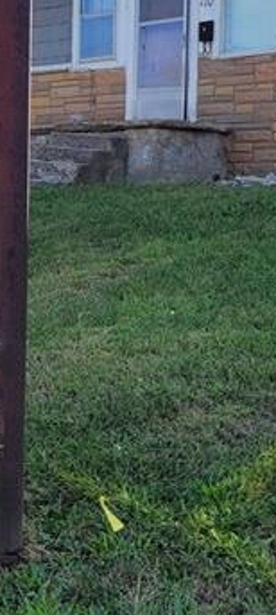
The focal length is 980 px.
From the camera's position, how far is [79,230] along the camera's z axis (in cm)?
735

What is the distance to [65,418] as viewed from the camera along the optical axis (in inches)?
157

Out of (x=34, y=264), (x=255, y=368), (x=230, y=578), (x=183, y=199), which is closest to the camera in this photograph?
(x=230, y=578)

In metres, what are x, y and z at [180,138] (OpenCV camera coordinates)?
(0.43, -1.71, 9.84)

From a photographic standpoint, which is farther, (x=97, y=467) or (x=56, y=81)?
(x=56, y=81)

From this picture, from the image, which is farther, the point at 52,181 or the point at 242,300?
the point at 52,181

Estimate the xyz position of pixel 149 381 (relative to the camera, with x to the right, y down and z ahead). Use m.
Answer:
(0.05, 0.31, 4.27)

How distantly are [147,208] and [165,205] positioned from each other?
0.16m

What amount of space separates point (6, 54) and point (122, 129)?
276 inches

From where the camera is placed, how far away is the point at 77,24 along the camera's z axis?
1158cm

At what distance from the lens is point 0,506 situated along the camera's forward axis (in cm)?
308

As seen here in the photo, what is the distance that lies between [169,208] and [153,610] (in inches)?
203

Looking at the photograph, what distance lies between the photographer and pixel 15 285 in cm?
312

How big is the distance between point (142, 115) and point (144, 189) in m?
2.57

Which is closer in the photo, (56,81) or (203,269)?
(203,269)

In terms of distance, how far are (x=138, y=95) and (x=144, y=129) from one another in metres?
1.62

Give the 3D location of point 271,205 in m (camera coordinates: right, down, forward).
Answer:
(1.01, -0.78, 7.42)

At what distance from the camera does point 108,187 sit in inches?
364

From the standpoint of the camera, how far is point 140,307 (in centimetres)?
533

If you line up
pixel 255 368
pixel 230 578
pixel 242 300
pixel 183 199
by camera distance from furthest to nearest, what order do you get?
1. pixel 183 199
2. pixel 242 300
3. pixel 255 368
4. pixel 230 578

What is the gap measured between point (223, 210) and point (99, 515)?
4427mm

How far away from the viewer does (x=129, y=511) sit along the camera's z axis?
3303mm

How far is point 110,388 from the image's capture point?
4.23 meters
